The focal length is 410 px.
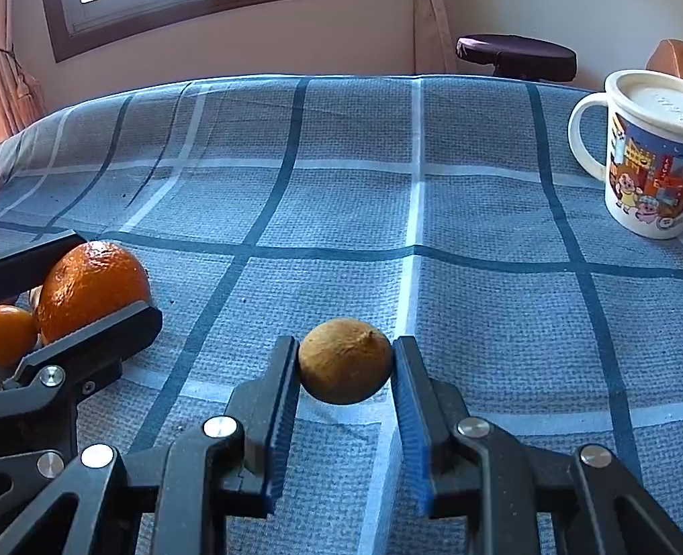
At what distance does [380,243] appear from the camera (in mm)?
248

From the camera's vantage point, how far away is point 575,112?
0.251 meters

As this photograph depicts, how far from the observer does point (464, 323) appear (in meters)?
0.193

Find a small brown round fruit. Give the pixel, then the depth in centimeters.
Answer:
(346,369), 10.8 centimeters

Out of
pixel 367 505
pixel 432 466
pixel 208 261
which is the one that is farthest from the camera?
pixel 208 261

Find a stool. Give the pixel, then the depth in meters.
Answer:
[516, 56], 1.524 meters

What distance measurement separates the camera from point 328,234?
0.260 m

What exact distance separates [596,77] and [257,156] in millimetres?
2275

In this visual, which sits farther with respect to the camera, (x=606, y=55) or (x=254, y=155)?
(x=606, y=55)

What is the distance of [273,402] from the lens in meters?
0.089

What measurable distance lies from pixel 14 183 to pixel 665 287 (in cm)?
65.5

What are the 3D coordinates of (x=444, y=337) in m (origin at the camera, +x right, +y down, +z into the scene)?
(0.047, 0.028, 0.185)

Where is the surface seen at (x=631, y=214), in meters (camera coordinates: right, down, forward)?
(0.203, -0.040, 0.234)

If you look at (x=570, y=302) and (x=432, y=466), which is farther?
(x=570, y=302)

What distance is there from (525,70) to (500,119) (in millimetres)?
1649

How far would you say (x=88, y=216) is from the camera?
30.8cm

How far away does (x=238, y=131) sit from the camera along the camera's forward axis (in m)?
0.345

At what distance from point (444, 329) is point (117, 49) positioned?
130.0 centimetres

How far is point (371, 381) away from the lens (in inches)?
4.34

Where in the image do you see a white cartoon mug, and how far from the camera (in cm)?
(657, 156), 19.0 cm
